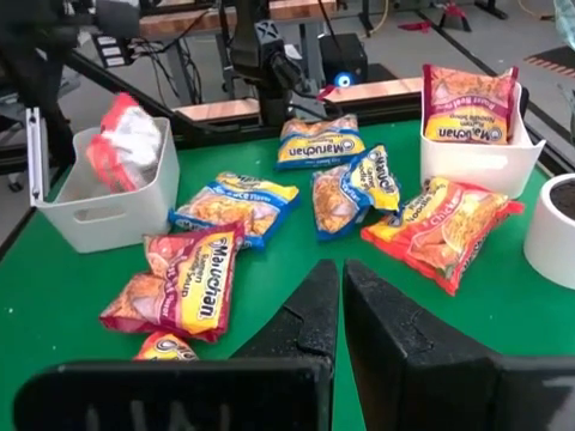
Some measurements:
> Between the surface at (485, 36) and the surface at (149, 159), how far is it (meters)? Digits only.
3.721
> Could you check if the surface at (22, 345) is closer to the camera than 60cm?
yes
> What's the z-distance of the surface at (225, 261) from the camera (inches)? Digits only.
15.7
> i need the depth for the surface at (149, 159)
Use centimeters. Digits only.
49.3
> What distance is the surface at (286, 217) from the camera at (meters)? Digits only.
0.495
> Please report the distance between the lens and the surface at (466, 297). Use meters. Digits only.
0.367
